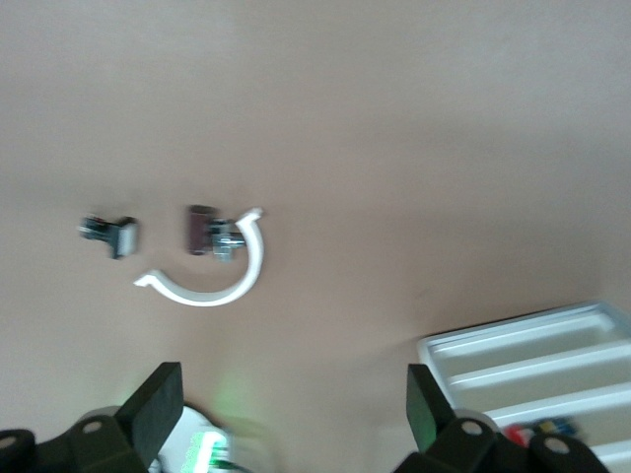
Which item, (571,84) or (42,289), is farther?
(42,289)

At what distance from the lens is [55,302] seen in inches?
21.83

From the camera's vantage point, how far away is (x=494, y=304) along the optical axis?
57.7cm

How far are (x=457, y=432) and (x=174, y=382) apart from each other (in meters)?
0.10

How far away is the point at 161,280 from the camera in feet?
1.75

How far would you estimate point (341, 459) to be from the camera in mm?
713

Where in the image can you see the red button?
(515, 433)

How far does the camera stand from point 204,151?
18.49 inches

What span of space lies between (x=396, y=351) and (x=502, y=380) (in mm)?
157

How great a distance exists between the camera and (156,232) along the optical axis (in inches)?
20.18

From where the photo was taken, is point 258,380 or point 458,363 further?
point 258,380

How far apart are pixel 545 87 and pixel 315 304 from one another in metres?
0.41

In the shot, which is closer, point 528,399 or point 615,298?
point 528,399

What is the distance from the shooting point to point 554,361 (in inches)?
19.91

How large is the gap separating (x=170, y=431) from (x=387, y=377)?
54.1cm

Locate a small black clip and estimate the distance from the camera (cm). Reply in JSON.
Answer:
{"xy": [110, 235], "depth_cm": 48.2}

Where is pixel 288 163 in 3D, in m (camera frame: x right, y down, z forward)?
(-0.038, -0.097, 0.479)

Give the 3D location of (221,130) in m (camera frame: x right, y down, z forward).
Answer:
(-0.117, -0.133, 0.460)

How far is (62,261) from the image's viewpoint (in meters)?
0.53
